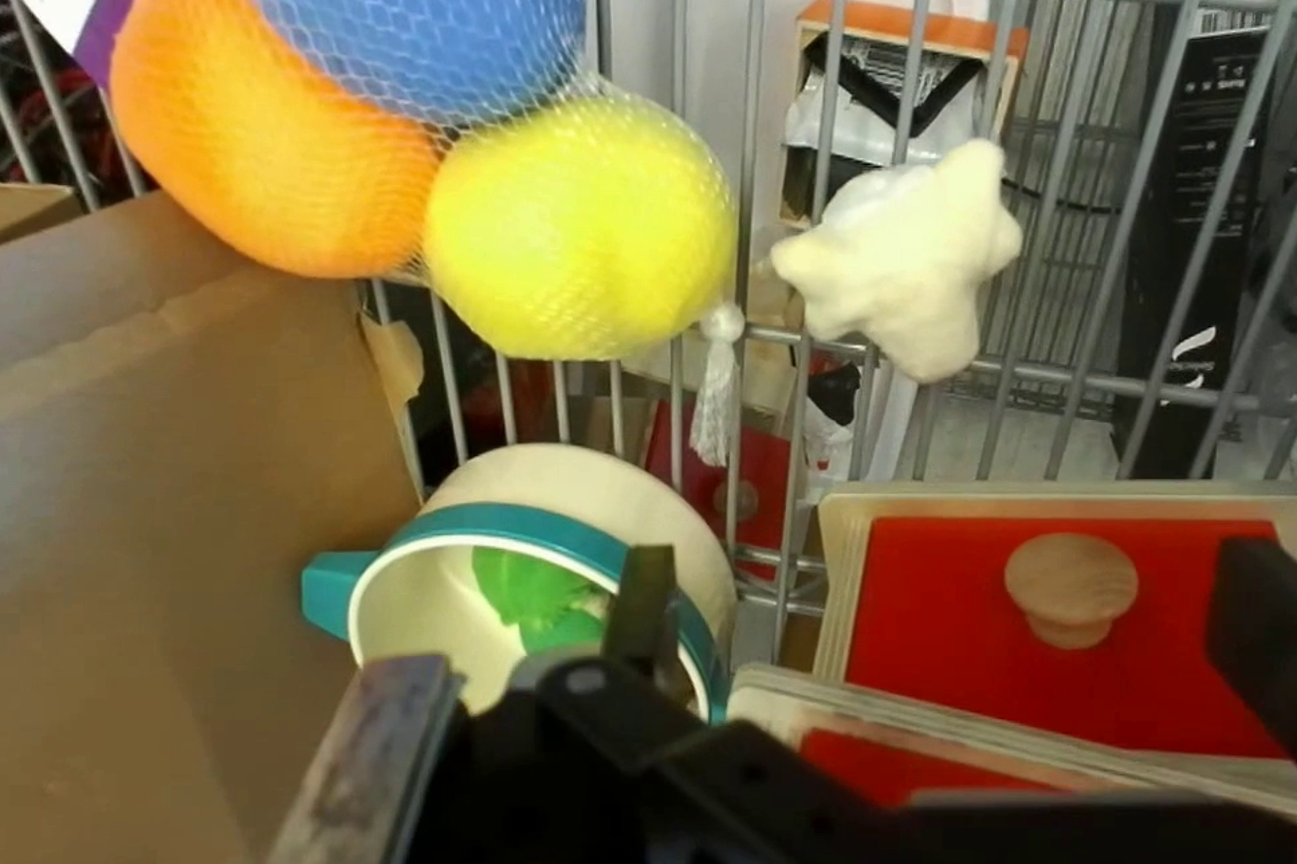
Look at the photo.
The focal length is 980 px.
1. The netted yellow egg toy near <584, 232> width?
Around 7.9 cm.
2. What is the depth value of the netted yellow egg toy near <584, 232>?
Around 23.3 cm.
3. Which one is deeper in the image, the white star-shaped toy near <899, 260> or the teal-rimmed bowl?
The teal-rimmed bowl.
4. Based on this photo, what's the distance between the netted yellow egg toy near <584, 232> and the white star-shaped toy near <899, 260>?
Around 7.6 cm.
